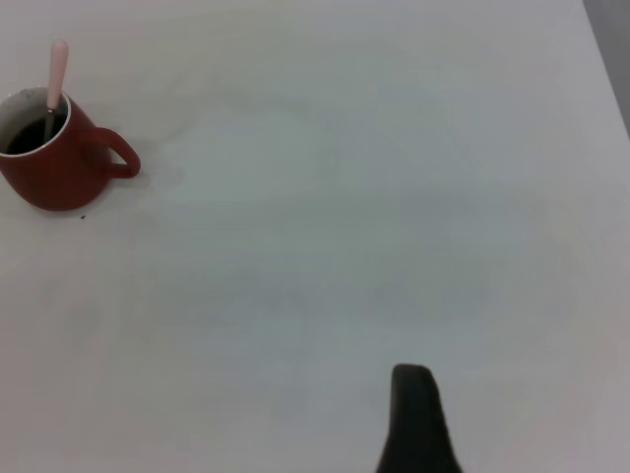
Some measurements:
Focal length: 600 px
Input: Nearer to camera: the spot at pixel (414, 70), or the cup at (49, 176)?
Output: The cup at (49, 176)
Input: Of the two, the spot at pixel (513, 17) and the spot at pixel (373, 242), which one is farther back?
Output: The spot at pixel (513, 17)
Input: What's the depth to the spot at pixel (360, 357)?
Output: 0.497 m
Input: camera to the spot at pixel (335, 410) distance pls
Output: 0.477 m
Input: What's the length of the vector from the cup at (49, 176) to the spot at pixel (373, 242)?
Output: 0.298 m
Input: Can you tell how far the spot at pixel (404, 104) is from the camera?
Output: 0.633 m
